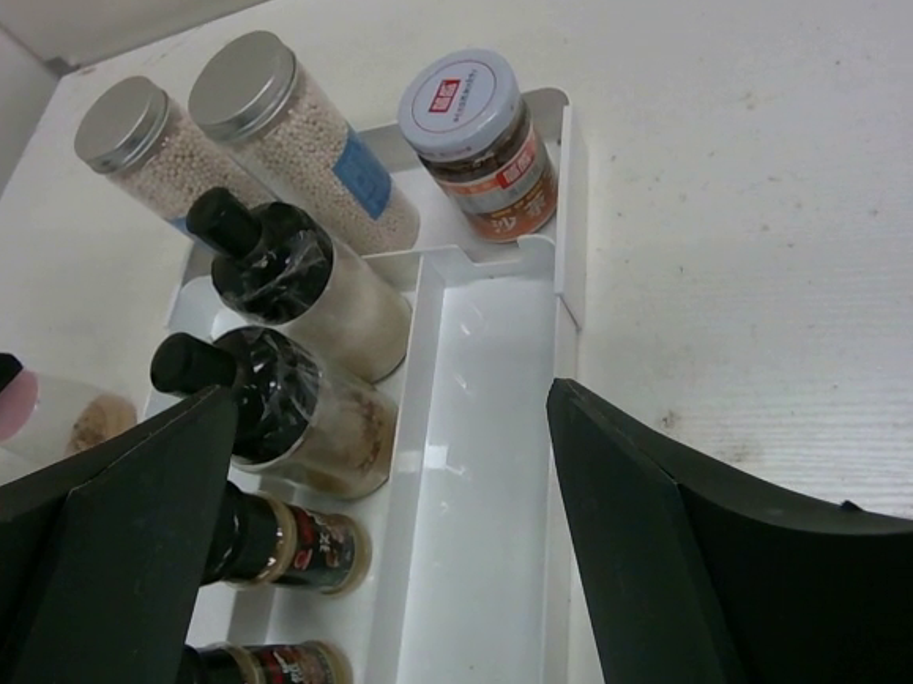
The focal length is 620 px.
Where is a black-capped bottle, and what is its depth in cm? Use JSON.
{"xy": [284, 271], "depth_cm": 27.7}
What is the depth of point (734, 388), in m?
0.281
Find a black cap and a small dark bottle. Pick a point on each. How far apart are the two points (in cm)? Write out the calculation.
Black cap: at (221, 223), depth ≈ 26.1 cm
Small dark bottle: at (276, 542), depth ≈ 25.6 cm
Gap across the image ≈ 13.5 cm
Depth gap = 26.1 - 25.6 = 0.5 cm
Total distance = √(gap across the image² + depth gap²) = √(13.5² + 0.5²) = 13.5 cm
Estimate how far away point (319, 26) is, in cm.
56.6
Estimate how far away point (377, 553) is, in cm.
32.1
